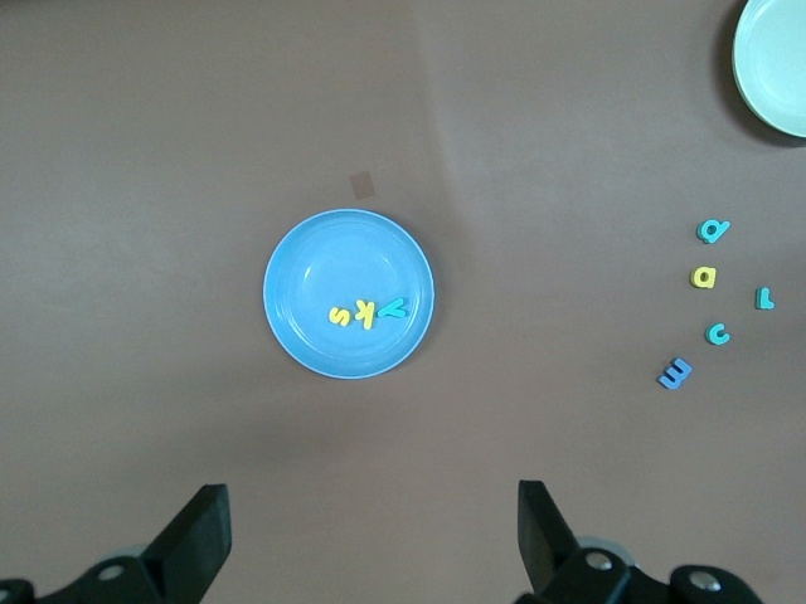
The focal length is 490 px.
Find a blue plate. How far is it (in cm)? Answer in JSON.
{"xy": [348, 286], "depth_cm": 58.6}
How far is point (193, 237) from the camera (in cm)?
58.8
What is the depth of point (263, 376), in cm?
60.5
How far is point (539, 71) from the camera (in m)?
0.559
